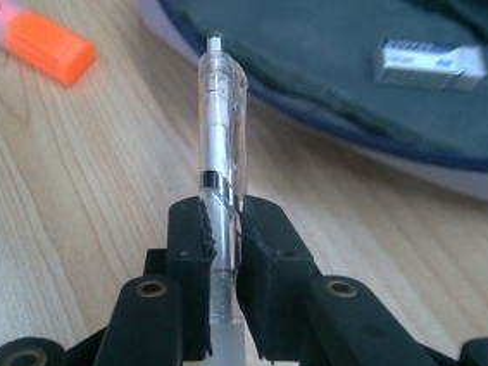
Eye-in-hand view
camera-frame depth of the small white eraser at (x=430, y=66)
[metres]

0.163 m

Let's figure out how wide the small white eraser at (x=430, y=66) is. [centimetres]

2.0 cm

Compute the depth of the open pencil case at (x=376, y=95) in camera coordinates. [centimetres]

16.8 cm

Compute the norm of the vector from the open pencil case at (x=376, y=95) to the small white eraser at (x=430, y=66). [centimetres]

2.5 cm

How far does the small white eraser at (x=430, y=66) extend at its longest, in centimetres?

4.6 cm

